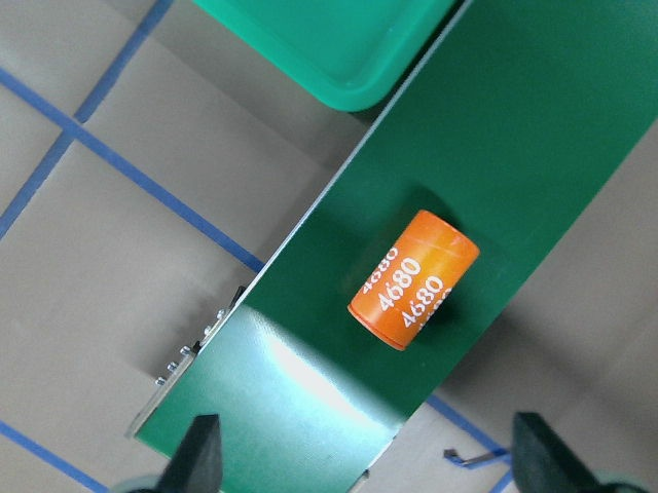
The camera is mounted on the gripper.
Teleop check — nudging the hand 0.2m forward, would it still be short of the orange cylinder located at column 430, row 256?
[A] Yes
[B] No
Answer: B
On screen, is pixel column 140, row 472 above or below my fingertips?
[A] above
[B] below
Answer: B
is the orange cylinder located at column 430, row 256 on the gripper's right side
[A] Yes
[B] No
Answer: A
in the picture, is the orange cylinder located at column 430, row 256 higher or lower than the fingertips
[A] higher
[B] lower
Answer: A
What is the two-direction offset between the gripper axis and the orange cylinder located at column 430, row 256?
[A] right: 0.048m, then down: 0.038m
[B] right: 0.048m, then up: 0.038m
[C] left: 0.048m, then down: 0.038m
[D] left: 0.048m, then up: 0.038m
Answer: B
